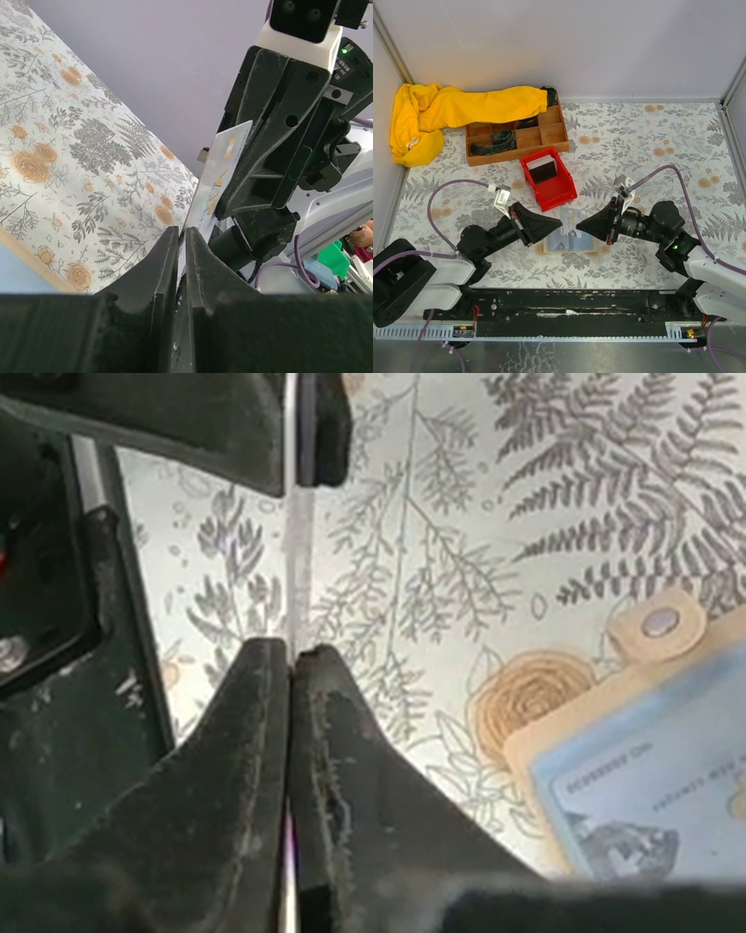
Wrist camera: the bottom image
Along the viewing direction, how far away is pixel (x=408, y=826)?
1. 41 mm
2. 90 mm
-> 2. 90 mm
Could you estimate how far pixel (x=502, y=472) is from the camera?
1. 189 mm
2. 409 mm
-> 2. 409 mm
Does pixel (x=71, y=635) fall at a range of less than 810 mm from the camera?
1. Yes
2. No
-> 1. Yes
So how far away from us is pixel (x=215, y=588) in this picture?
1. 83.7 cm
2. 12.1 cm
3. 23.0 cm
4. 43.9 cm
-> 4. 43.9 cm
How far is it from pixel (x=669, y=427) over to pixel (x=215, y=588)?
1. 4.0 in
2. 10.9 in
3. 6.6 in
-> 3. 6.6 in
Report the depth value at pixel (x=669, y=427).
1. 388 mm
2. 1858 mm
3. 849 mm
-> 1. 388 mm
